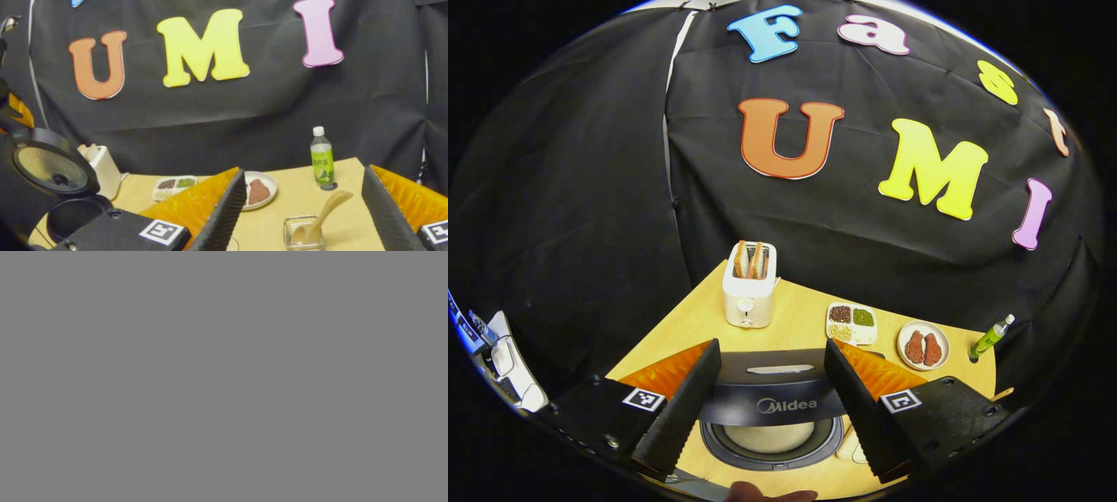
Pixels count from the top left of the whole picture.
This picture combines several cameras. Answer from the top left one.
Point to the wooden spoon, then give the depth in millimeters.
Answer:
(320,218), 391 millimeters

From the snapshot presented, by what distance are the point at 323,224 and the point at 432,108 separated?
0.748 m

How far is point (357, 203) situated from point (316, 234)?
0.746 feet

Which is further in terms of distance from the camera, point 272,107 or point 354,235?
point 272,107

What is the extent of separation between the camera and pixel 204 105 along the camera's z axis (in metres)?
0.947

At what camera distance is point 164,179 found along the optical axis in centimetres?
89.1

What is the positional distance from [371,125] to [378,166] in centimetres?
22.8

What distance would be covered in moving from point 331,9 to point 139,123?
95.1cm

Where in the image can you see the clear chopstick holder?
(305,242)

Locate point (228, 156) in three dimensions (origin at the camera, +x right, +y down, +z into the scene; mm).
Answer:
(15, 145, 993)

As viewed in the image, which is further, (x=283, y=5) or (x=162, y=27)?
(x=162, y=27)

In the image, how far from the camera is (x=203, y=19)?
85.5 cm

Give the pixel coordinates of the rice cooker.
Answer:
[56,178]

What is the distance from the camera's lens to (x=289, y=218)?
45.6cm

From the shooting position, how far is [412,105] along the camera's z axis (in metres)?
0.768

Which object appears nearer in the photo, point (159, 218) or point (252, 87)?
point (159, 218)

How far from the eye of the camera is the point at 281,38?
0.820 m

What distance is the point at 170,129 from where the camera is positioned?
985 millimetres

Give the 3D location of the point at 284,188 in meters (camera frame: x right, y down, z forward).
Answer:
(0.174, 0.227, 0.711)

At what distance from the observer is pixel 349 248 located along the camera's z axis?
405 millimetres
